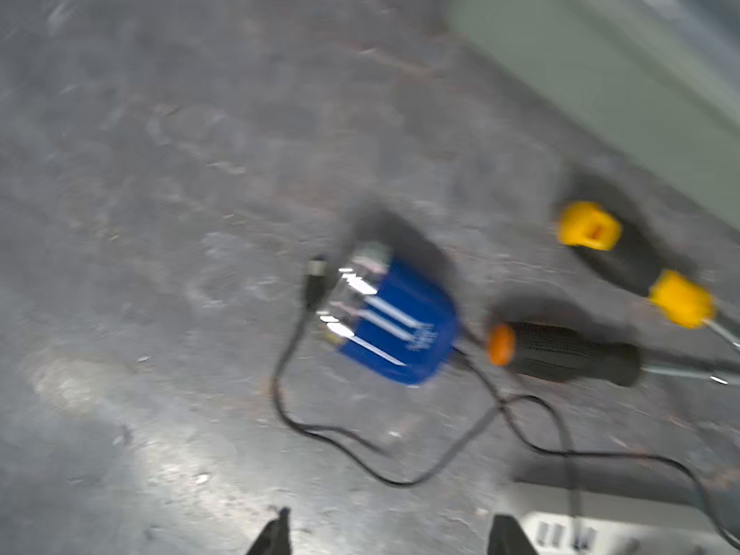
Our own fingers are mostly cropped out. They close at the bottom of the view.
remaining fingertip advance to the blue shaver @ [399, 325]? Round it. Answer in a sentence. In the pointing direction, the distance still to close between the jaws and the blue shaver @ [399, 325] is 0.13 m.
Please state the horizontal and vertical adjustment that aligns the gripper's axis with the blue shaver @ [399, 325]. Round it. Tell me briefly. Shift 0.01 m to the right and 0.03 m down.
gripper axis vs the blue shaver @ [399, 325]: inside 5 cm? Yes.
